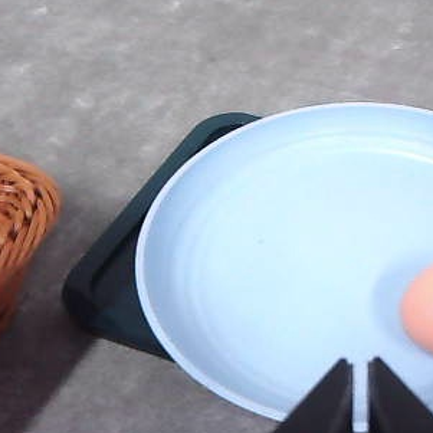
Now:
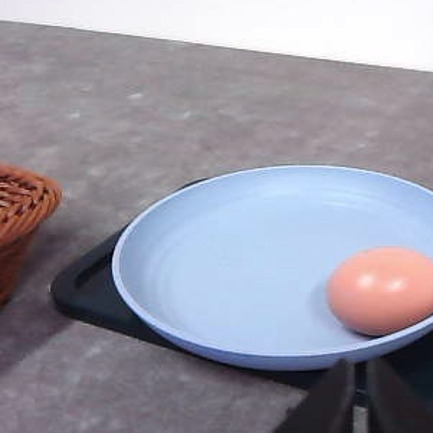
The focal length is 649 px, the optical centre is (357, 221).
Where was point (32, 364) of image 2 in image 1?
[60, 410]
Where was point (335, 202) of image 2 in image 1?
[384, 150]
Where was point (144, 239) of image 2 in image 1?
[166, 230]
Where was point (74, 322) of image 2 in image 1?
[98, 342]
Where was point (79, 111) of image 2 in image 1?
[45, 3]
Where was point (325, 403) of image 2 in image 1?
on the gripper
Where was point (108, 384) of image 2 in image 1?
out of view
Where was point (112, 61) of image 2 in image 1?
out of view
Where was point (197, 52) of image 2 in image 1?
out of view
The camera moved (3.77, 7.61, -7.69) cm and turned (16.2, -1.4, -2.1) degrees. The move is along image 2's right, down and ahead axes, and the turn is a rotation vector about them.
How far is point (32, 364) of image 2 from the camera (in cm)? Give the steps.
Match in image 1: (60, 410)
Lens distortion: small
Without the rotation = (60, 410) rotated by (-16.2, 1.4, 2.1) degrees = (30, 617)
Parallax in y = 617 - 364 = 253 px
Pixels from centre = 617 - 221 = 396 px
Depth = (focal length · move down - pixels from centre · move ahead) / parallax = (649 · 7.61 - 396 · (-7.69)) / 253 = (4938.89 - (-3045.24)) / 253 = 7984.13 / 253 = 31.6 cm
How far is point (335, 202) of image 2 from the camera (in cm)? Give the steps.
Match in image 1: (384, 150)
Lens distortion: small
Without the rotation = (384, 150) rotated by (-16.2, 1.4, 2.1) degrees = (400, 336)
Parallax in y = 336 - 202 = 134 px
Pixels from centre = 336 - 221 = 115 px
Depth = (focal length · move down - pixels from centre · move ahead) / parallax = (649 · 7.61 - 115 · (-7.69)) / 134 = (4938.89 - (-884.35)) / 134 = 5823.24 / 134 = 43.5 cm
